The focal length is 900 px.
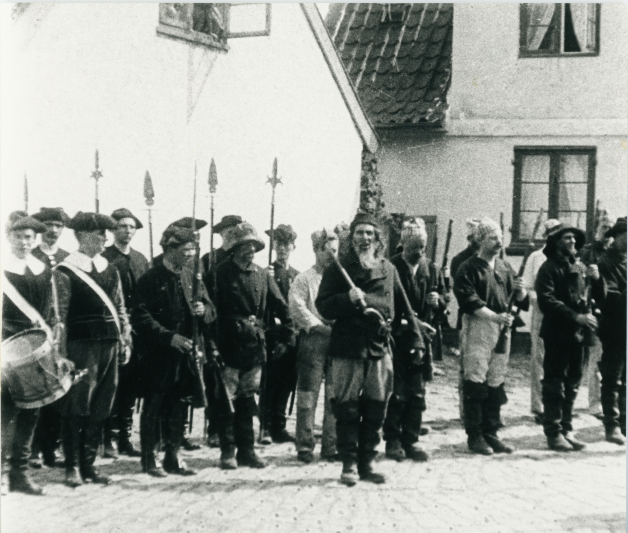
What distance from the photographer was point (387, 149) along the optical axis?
36.2 ft

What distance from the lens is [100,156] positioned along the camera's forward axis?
7258mm

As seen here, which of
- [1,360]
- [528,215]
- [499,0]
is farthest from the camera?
[528,215]

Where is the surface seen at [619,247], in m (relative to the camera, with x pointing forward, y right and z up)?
(7.86, 2.68, 0.17)

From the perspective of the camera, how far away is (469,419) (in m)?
7.84

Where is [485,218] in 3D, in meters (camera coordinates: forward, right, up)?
(8.02, 1.53, 0.43)

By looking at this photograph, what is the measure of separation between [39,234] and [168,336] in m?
1.23

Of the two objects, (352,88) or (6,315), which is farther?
(352,88)

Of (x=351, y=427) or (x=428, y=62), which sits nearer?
(x=351, y=427)

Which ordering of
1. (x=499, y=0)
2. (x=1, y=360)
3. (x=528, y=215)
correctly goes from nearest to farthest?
(x=1, y=360) → (x=499, y=0) → (x=528, y=215)

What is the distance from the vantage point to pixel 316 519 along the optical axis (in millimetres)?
6027

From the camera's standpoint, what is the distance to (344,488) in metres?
6.73

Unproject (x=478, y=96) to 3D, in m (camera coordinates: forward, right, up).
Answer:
(10.47, 1.92, 1.98)

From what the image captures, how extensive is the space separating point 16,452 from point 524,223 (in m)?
5.54

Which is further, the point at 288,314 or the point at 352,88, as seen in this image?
the point at 352,88

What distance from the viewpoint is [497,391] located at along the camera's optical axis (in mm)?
7871

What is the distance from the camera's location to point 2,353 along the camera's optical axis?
18.5 feet

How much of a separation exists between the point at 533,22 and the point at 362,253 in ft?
12.2

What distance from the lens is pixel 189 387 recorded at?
6969 mm

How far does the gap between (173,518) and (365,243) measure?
2454 millimetres

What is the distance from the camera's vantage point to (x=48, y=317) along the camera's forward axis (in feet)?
20.0

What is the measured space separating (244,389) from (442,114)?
499 cm

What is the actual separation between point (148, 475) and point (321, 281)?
78.2 inches
